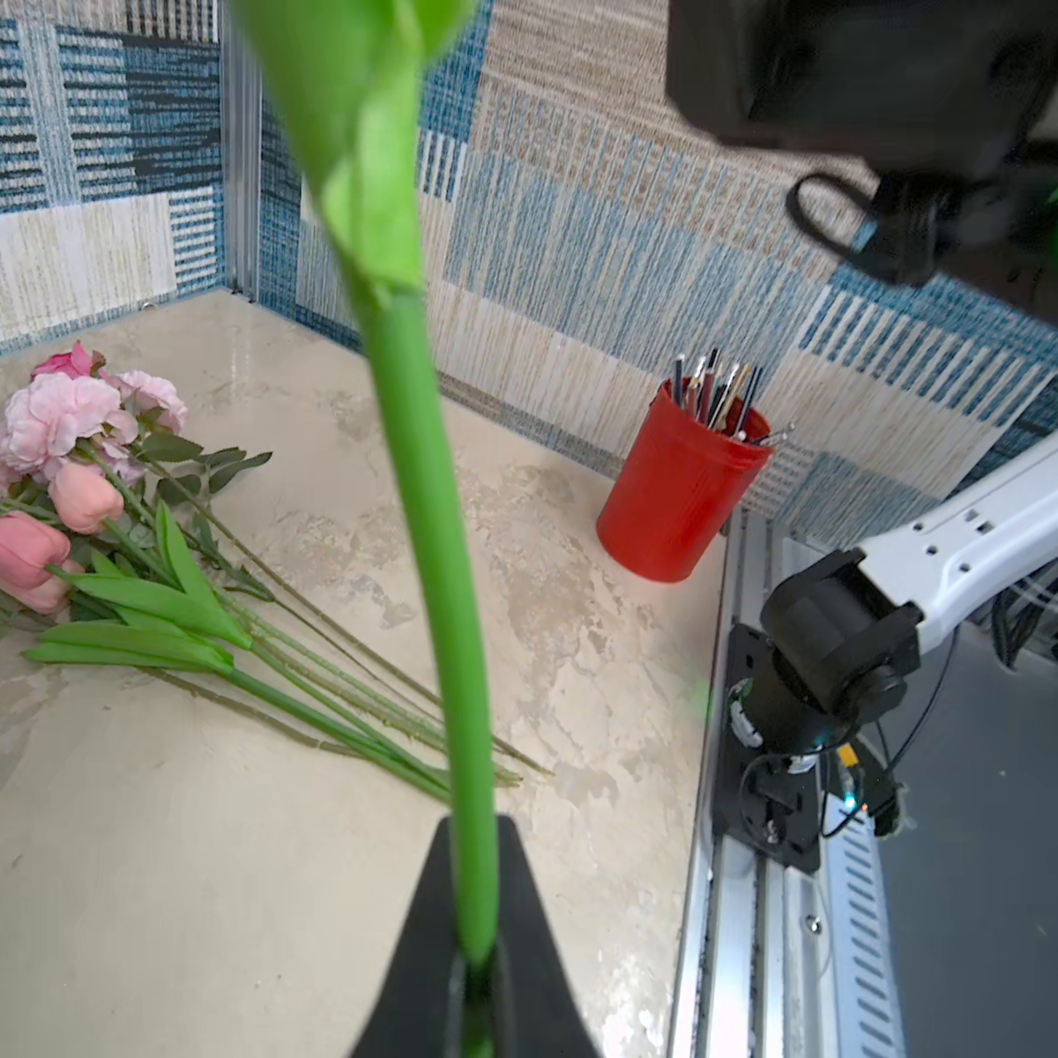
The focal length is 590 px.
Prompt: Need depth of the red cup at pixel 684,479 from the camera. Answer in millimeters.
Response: 514 mm

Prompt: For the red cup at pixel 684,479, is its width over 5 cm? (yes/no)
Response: Yes

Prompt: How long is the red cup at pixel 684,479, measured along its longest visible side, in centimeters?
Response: 15.1 cm

